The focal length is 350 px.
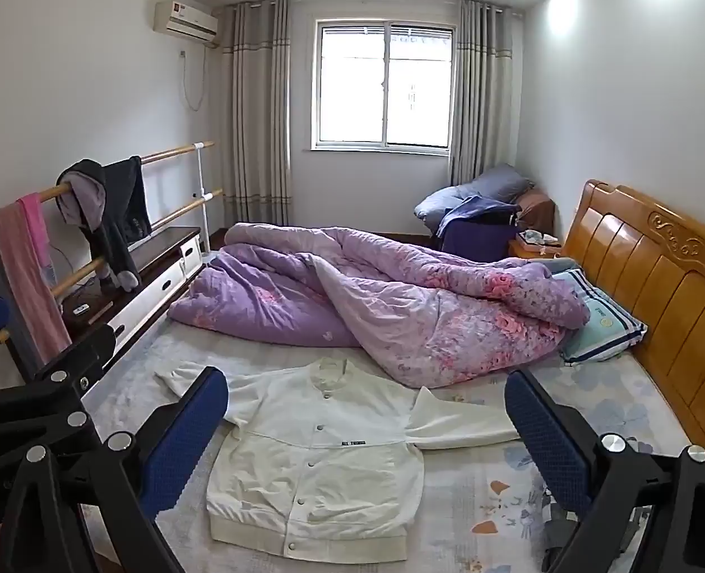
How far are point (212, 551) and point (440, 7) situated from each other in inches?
152.48

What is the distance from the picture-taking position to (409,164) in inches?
123.50

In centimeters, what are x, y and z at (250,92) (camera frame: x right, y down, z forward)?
(-102.0, -190.2, 291.1)

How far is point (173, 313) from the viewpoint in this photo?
1254 millimetres

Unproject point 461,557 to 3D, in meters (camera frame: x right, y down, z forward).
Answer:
(0.222, 0.573, 0.533)

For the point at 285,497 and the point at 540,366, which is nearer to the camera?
the point at 285,497

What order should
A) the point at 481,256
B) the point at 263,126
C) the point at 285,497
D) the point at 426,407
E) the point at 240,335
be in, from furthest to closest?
the point at 263,126, the point at 481,256, the point at 240,335, the point at 426,407, the point at 285,497

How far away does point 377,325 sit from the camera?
1146 millimetres

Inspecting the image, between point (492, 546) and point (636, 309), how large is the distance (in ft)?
3.64

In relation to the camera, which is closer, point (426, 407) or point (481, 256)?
point (426, 407)

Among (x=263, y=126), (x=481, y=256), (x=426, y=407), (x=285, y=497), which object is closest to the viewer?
(x=285, y=497)

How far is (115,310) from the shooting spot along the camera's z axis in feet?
5.36

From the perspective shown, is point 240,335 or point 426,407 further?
point 240,335

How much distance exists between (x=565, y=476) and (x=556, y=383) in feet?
3.69

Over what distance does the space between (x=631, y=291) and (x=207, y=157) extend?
3521 mm

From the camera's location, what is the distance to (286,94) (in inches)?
114.55

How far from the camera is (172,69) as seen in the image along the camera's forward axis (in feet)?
7.44

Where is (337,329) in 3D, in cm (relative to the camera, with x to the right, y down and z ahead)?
(-5.2, 14.9, 120.6)

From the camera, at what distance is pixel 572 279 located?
142.1cm

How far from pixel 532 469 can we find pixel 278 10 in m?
3.78

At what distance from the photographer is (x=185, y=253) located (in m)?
2.37

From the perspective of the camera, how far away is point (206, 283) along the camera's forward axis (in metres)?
1.35

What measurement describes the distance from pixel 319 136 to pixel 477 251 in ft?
6.50
